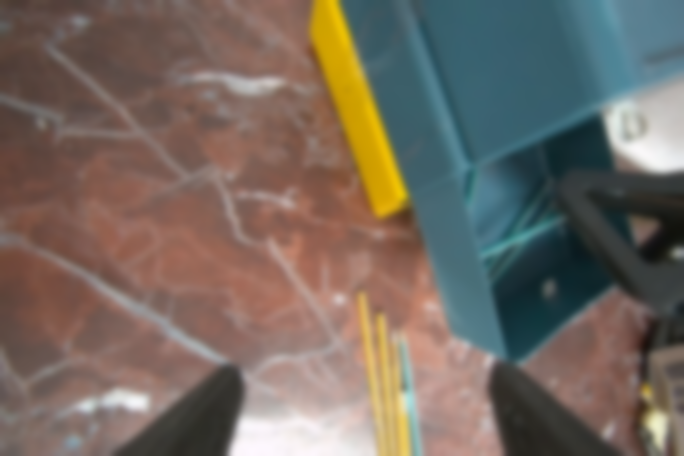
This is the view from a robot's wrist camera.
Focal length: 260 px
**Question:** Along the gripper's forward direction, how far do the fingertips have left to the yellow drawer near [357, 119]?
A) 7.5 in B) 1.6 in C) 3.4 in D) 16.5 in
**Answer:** A

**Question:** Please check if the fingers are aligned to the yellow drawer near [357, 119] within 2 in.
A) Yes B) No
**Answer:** B

